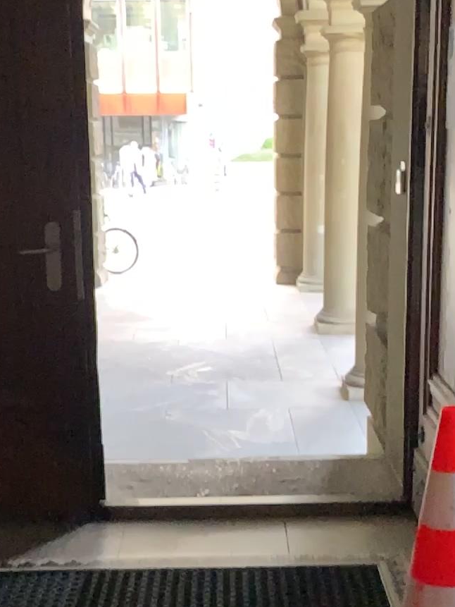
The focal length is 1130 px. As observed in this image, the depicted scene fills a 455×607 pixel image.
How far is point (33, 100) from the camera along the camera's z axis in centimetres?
396

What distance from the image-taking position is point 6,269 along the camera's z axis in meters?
4.06

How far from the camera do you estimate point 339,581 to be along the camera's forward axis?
3628mm

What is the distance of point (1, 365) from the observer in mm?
4123

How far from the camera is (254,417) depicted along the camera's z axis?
484 centimetres

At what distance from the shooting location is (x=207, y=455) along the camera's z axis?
4.60m

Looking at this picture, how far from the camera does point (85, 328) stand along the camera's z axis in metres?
4.24

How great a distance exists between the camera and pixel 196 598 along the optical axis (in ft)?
11.6
